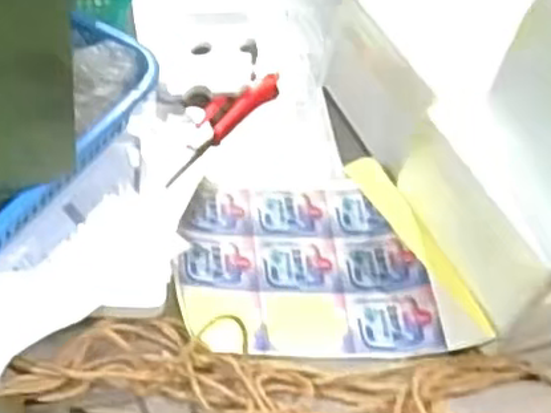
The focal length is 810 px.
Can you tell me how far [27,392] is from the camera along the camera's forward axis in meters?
0.648

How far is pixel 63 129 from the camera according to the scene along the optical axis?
61.4 centimetres

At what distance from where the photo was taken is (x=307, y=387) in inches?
27.31

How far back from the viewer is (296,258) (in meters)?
0.780

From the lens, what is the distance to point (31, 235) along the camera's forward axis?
70.4cm

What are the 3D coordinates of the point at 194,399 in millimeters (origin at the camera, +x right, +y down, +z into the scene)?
(-69, 157, 676)

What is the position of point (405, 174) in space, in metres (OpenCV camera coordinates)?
(0.113, -0.031, 0.787)

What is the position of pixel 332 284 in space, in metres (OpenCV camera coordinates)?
(0.046, 0.070, 0.768)

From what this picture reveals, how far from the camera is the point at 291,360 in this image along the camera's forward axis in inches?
27.82

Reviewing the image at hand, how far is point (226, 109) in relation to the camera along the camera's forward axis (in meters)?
0.872

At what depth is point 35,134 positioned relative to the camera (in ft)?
1.963

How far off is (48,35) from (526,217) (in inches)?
15.43

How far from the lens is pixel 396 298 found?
0.756 metres

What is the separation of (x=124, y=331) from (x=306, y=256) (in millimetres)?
191
